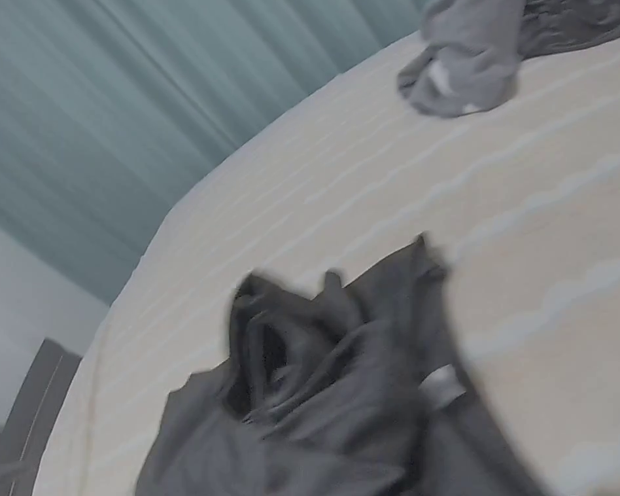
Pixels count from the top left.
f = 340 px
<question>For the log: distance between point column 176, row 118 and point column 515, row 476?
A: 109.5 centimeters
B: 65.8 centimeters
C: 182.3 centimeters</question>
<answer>C</answer>
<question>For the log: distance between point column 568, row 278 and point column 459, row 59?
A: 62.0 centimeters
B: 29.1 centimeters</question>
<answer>B</answer>
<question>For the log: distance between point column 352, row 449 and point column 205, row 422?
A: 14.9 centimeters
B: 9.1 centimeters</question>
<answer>A</answer>
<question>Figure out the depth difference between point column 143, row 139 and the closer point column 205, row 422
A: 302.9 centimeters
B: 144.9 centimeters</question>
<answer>B</answer>
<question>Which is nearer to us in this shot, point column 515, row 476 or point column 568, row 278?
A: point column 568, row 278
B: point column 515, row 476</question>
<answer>B</answer>
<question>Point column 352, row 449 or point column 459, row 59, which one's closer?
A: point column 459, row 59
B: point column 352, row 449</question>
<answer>B</answer>
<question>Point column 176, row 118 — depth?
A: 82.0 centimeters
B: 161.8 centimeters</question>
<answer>B</answer>
